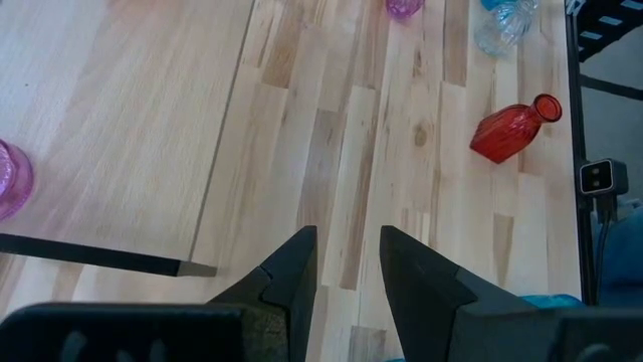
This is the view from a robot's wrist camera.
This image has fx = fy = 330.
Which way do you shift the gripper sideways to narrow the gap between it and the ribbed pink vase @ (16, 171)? left
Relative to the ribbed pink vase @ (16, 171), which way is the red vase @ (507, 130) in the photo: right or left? right
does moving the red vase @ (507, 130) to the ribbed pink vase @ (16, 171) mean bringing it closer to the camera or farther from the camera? closer
